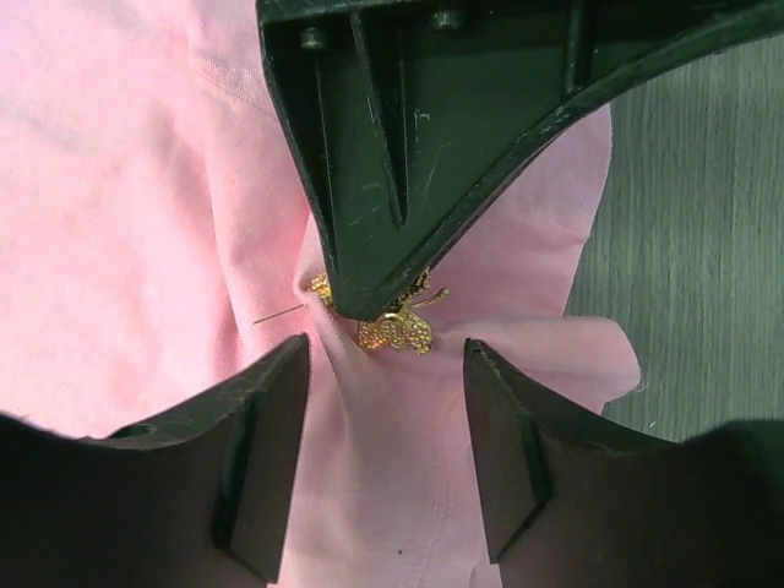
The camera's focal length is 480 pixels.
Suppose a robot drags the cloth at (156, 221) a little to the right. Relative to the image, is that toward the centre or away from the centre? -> toward the centre
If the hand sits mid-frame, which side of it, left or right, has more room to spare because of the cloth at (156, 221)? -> right
